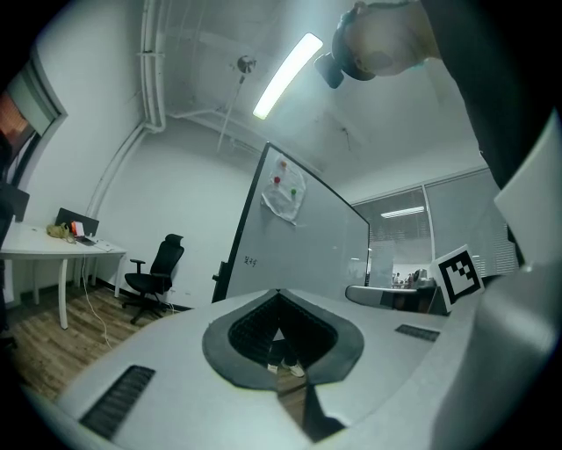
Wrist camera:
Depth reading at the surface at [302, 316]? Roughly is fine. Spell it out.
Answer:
seven centimetres
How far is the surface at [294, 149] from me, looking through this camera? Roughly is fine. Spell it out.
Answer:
two hundred seventy-three centimetres
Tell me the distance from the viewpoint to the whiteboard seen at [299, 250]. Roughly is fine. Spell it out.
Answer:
sixty-one centimetres
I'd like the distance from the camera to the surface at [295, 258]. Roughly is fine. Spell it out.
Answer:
fifty-nine centimetres
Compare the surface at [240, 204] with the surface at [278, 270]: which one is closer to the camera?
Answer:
the surface at [278, 270]
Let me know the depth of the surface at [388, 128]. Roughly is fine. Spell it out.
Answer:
one hundred sixty-three centimetres
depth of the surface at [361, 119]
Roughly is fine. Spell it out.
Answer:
one hundred seventy-one centimetres
